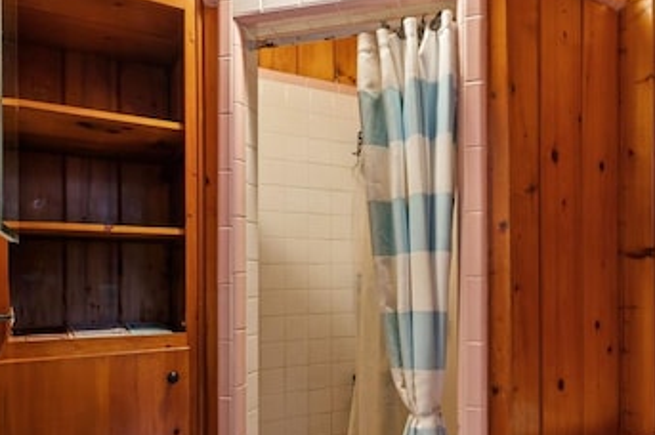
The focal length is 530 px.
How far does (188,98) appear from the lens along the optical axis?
5.00 ft

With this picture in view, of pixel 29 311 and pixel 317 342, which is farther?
pixel 317 342

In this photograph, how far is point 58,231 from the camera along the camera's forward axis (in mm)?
1423

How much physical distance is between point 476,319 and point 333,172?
46.7 inches

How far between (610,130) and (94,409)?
157 cm

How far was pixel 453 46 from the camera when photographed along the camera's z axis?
1.34m

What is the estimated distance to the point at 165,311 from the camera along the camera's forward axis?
1677 mm

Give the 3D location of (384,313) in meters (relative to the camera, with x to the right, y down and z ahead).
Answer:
(0.15, 0.26, 1.38)

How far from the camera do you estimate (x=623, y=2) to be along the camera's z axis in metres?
1.53

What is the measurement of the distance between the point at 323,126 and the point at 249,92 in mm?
789

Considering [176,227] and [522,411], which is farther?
[176,227]

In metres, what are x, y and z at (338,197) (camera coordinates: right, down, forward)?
(0.05, -0.07, 2.31)

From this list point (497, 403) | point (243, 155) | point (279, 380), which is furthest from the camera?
point (279, 380)

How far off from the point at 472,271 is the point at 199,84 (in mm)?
903

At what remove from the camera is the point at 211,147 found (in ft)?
5.04

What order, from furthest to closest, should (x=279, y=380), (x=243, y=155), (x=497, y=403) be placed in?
(x=279, y=380)
(x=243, y=155)
(x=497, y=403)

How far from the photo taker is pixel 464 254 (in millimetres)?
1284

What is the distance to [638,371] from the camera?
1.39m

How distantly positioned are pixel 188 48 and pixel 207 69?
0.23ft

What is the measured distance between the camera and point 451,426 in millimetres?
1374

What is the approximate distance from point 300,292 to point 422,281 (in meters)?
0.97

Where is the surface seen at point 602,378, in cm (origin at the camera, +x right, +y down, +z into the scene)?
(75, 44, 139)

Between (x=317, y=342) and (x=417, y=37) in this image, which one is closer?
(x=417, y=37)
